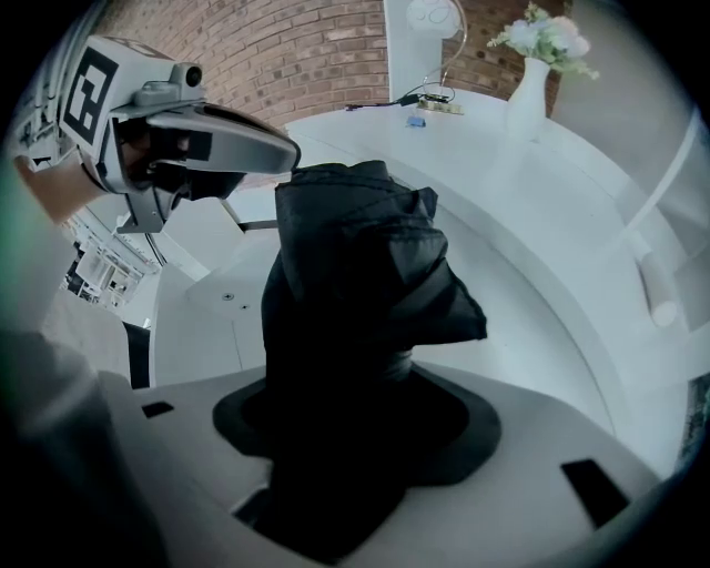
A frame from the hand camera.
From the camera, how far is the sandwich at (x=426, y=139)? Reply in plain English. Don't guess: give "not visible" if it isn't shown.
not visible
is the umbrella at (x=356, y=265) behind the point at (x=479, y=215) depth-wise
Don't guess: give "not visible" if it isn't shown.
no
